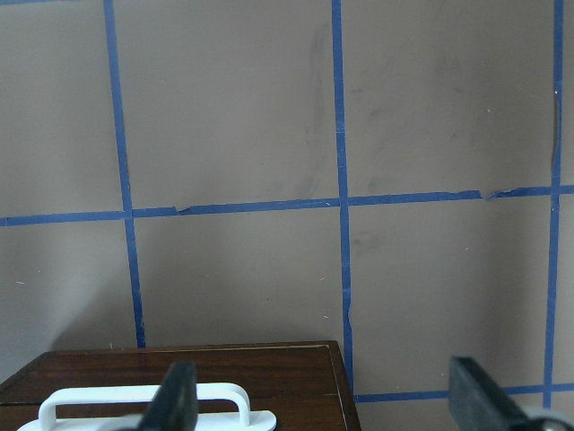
the white handle seen at (208,391) separation from fingertips: 194 mm
